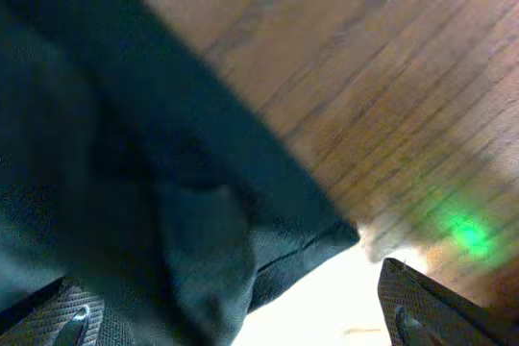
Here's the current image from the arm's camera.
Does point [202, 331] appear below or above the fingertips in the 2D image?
below
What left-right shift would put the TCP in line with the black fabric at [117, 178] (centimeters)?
3.3 to the left
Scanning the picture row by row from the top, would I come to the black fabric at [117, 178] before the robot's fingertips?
yes
